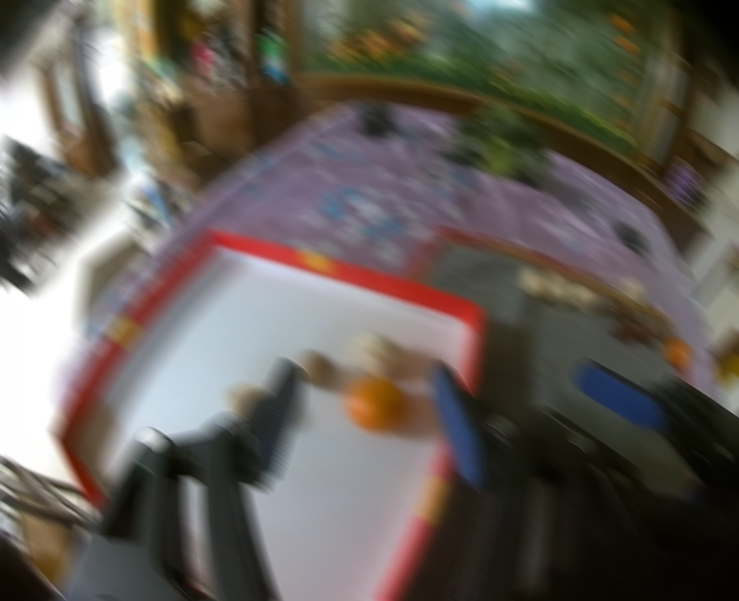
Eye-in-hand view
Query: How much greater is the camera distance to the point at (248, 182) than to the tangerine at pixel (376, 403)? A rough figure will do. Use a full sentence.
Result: Along the optical axis, the point at (248, 182) is offset behind the tangerine at pixel (376, 403) by 8 inches.
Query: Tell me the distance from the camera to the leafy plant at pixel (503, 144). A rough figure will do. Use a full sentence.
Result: By my estimate, the leafy plant at pixel (503, 144) is 14 inches from the camera.
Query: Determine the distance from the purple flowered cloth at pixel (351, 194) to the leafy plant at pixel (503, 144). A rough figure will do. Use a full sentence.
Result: The straight-line distance between the purple flowered cloth at pixel (351, 194) and the leafy plant at pixel (503, 144) is 10 inches.
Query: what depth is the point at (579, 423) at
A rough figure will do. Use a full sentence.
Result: The depth of the point at (579, 423) is 7 inches.
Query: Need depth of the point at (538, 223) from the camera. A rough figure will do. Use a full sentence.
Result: The depth of the point at (538, 223) is 13 inches.
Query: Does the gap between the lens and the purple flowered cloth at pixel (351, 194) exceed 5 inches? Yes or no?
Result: Yes.
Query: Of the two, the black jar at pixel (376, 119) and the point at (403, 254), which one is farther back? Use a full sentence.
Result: Of the black jar at pixel (376, 119) and the point at (403, 254), the more distant from the viewpoint is the black jar at pixel (376, 119).
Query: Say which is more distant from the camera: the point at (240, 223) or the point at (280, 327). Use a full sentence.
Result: Between the point at (240, 223) and the point at (280, 327), the object deeper in the scene is the point at (240, 223).
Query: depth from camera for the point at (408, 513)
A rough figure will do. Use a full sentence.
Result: The point at (408, 513) has a depth from the camera of 5 inches.
